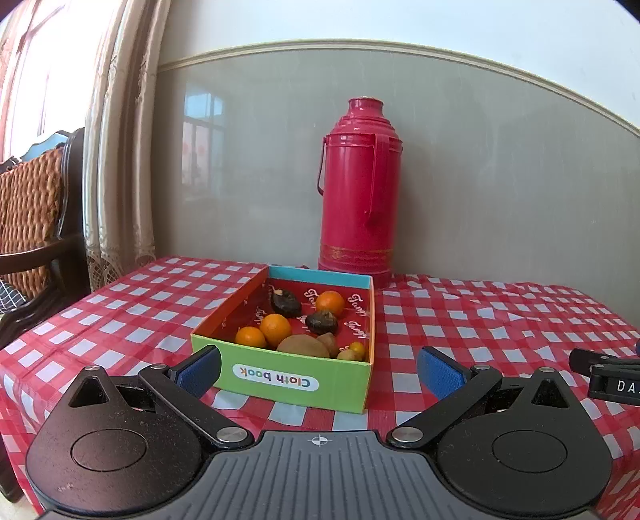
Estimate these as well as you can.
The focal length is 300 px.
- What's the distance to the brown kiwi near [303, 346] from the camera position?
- 27.8 cm.
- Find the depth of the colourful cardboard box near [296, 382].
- 24.2 cm.
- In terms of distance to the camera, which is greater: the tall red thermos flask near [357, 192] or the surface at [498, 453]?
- The tall red thermos flask near [357, 192].
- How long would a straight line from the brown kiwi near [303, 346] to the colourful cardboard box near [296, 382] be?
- 4.3 cm.
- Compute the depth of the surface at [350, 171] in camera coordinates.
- 48.2 cm.
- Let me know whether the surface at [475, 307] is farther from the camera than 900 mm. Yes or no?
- No.
